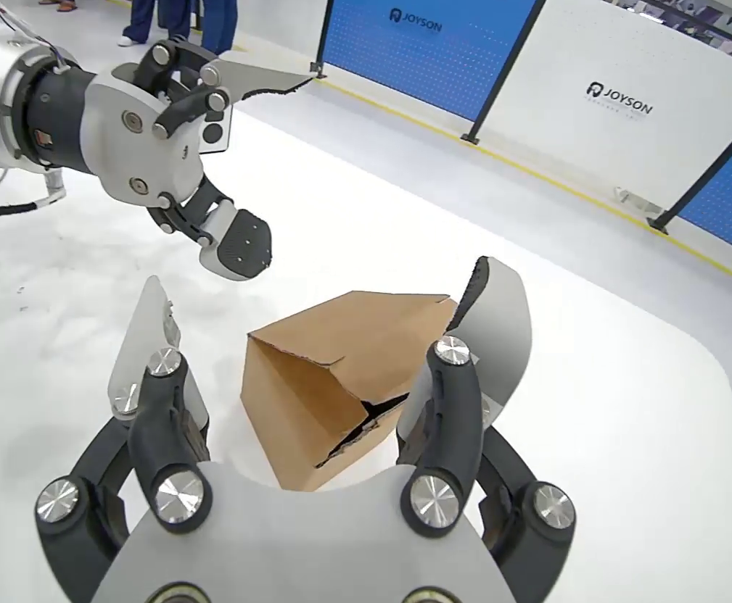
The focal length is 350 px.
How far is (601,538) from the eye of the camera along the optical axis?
272 mm

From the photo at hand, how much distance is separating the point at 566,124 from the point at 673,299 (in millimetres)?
1399

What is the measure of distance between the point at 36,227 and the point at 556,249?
2.175 metres

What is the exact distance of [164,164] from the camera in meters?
0.169

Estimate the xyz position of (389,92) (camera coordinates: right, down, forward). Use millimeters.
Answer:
(174, -1722, 2776)

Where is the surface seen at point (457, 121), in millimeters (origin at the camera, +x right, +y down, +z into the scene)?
(710, -1431, 2763)

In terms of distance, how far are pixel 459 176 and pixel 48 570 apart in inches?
95.31

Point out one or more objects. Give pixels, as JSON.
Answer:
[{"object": "carton", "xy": [328, 362]}]

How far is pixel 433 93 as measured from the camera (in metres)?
2.677

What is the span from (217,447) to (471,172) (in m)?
2.462

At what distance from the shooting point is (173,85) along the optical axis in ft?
0.520

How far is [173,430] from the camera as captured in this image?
0.072 m

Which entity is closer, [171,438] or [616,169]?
[171,438]

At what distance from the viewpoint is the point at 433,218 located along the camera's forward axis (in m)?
0.490

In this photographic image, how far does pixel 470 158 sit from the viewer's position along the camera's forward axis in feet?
8.296

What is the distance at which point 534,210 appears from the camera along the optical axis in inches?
88.18

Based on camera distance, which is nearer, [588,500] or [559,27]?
[588,500]

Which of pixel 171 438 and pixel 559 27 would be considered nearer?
pixel 171 438
